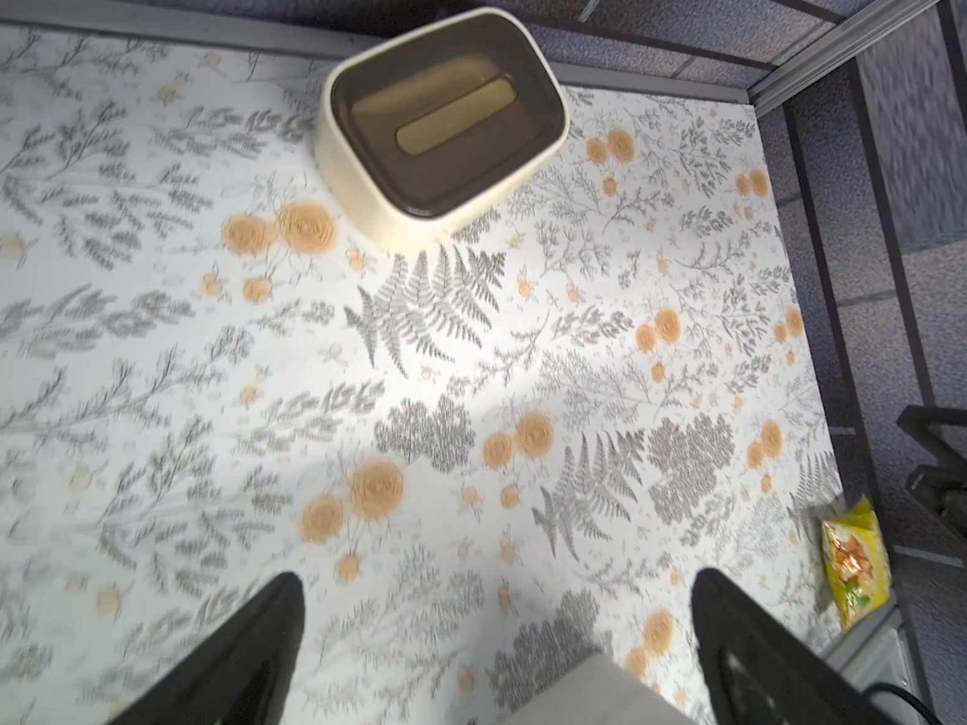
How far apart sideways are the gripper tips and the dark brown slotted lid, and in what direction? Something like 3 centimeters to the left.
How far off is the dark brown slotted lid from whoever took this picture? 31 centimeters or so.
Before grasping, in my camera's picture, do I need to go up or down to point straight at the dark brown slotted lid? Up, in the camera frame.
